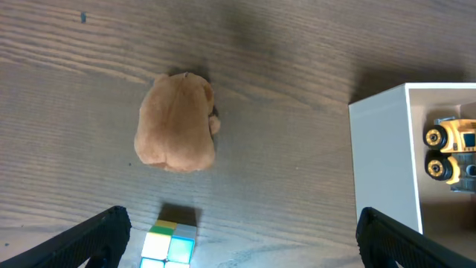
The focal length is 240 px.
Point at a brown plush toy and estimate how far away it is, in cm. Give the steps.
Pixel: (179, 123)
Endpoints: (170, 170), (187, 73)
Apparent size = √((187 - 170)² + (170 - 73)²) = 98 px
Actual size ≈ 10.3 cm
Distance from the camera = focal length × actual size / apparent size = 240 × 10.3 / 98 = 25.2 cm
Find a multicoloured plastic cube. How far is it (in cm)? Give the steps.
Pixel: (169, 243)
Endpoints: (144, 242), (192, 251)
Apparent size = √((192 - 144)² + (251 - 242)²) = 49 px
Actual size ≈ 5.1 cm
Distance from the camera = focal length × actual size / apparent size = 240 × 5.1 / 49 = 25.0 cm
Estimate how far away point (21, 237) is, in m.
0.28
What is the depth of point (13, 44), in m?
0.29
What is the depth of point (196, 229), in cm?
30.3
